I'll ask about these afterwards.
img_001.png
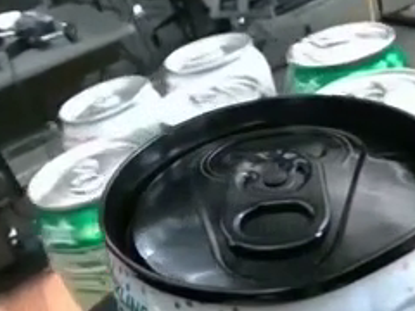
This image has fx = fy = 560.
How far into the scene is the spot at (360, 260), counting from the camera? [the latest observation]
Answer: around 6.8 centimeters
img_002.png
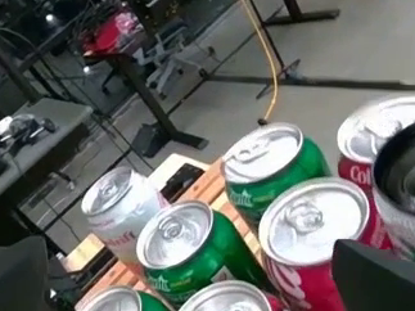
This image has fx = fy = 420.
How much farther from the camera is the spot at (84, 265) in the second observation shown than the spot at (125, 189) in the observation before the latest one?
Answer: 70.8 centimeters
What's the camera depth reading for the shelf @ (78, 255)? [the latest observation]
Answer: around 84.2 centimeters
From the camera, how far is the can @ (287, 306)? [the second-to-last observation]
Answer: around 6.8 centimeters
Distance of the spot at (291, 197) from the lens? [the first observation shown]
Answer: around 8.3 centimeters
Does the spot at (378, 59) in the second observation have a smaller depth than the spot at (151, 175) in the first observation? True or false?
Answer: false
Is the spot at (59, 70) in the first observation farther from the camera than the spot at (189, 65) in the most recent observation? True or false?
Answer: false
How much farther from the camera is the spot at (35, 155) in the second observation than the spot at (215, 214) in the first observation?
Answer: 94.6 centimeters
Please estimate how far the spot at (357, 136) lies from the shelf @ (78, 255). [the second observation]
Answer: around 73.0 centimeters
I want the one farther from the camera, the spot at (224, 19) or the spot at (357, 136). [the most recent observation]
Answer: the spot at (224, 19)
